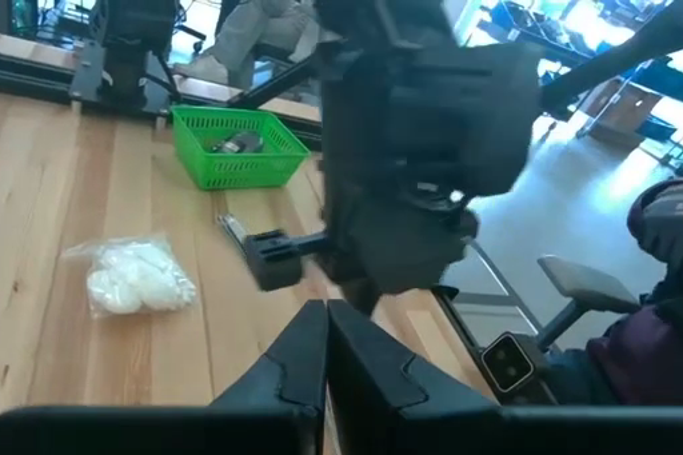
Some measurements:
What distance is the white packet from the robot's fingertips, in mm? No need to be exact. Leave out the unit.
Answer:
268
